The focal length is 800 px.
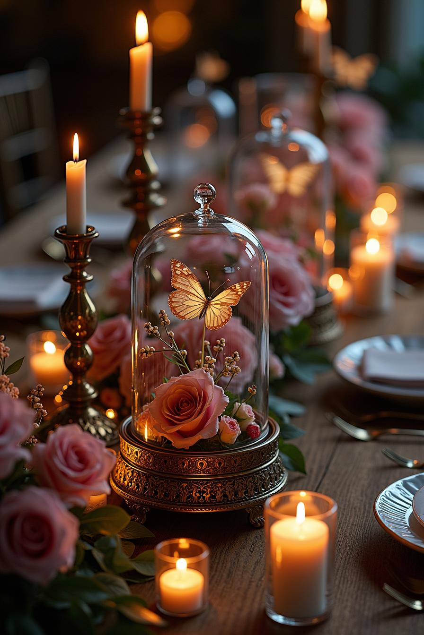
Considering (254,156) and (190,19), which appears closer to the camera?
(254,156)

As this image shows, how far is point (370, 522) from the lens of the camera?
101 centimetres

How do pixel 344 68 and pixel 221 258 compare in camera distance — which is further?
pixel 344 68

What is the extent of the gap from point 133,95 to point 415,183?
68.1 inches

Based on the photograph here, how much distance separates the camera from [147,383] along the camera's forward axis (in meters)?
1.07

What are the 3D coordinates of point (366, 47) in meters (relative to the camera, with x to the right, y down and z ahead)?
(1.02, -1.78, 5.26)

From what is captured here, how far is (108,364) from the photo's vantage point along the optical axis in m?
1.22

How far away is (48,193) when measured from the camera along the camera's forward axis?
167 inches

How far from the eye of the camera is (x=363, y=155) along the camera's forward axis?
2.79 m

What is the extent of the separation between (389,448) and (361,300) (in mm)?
685

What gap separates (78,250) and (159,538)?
38 cm

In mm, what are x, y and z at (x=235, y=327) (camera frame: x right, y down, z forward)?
(32, 13, 1086)

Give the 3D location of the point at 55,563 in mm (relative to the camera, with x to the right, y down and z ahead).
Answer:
(-135, 213, 690)

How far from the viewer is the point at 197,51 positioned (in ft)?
21.2

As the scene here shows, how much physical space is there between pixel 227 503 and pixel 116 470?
16 cm

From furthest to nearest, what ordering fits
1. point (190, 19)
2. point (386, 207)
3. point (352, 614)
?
point (190, 19) > point (386, 207) > point (352, 614)

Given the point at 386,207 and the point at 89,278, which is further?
the point at 386,207

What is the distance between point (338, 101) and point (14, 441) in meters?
2.85

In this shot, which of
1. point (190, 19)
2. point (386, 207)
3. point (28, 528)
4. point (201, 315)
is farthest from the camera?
point (190, 19)

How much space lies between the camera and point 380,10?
17.0 ft

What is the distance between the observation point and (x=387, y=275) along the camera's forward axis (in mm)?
1874

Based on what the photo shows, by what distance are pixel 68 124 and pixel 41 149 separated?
301cm

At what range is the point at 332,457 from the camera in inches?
47.1
